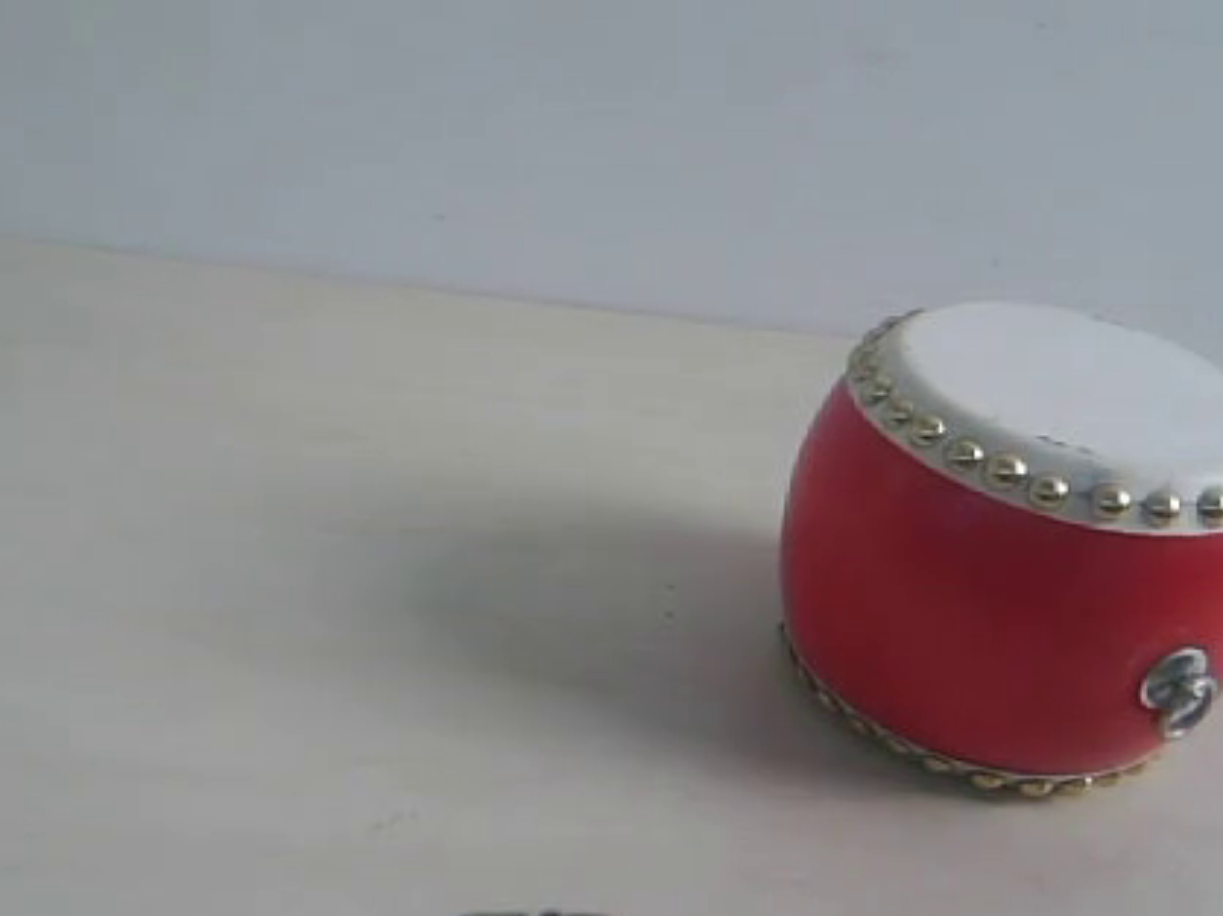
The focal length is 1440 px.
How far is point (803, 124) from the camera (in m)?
0.599
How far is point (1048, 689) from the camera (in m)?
0.377
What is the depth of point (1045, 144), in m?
0.598
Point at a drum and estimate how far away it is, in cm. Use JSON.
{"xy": [1037, 542], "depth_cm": 35.5}
